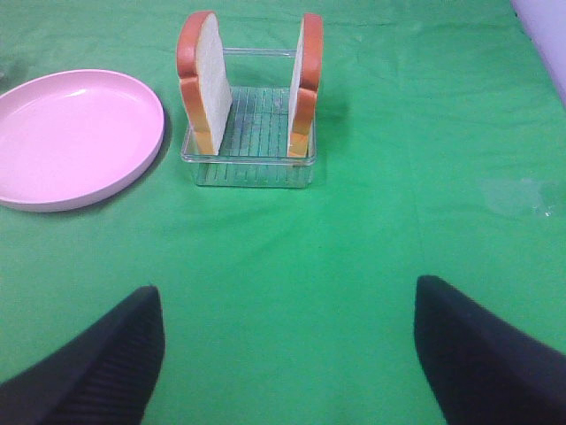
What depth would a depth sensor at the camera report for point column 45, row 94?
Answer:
53.8 centimeters.
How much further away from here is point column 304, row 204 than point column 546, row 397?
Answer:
37.9 centimeters.
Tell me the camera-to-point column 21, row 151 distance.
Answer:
48.3 centimeters.
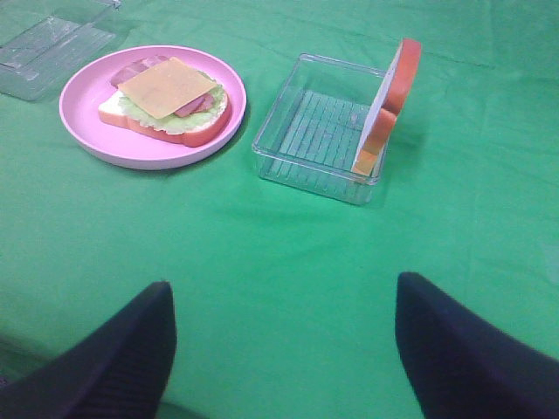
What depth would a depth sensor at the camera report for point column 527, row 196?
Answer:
48.2 centimeters.
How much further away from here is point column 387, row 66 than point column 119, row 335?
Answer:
54.4 centimeters.
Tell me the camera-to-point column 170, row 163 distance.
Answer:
45.3 centimeters.
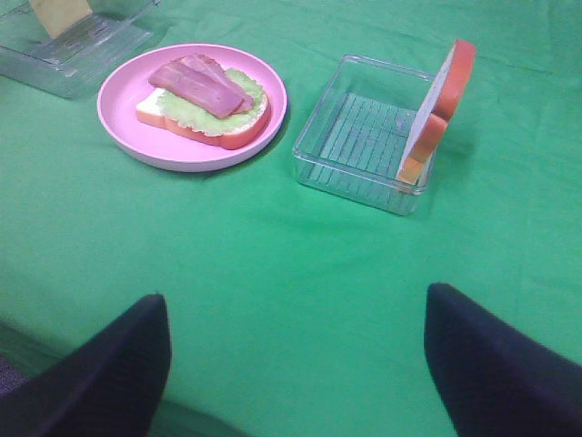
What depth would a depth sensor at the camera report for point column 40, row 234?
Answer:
41.2 centimeters.
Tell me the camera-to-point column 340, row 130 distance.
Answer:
52.7 centimeters.
